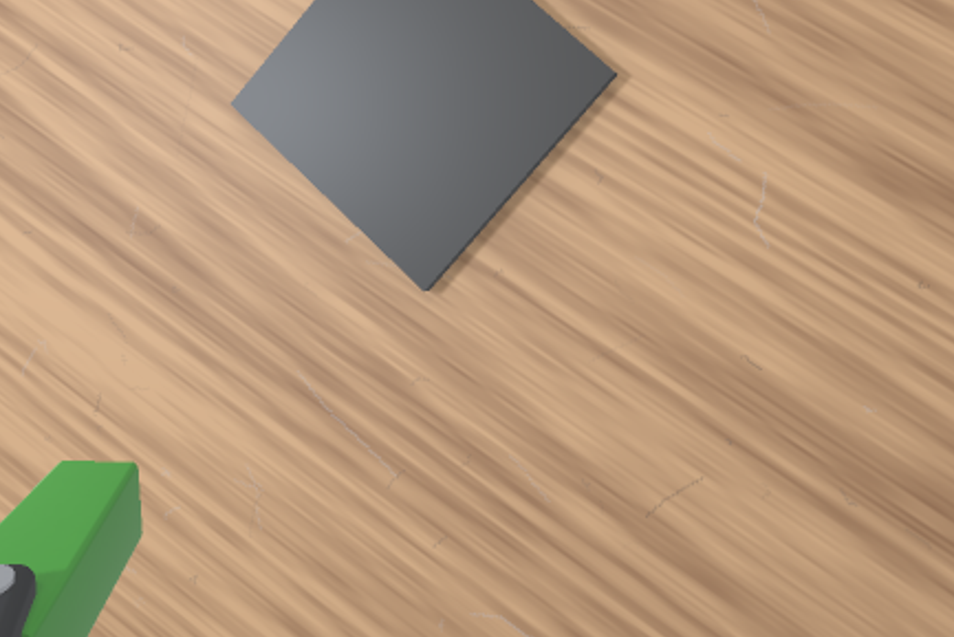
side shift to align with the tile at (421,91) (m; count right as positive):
-0.030
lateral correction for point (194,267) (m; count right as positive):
-0.101
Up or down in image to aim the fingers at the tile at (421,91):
up
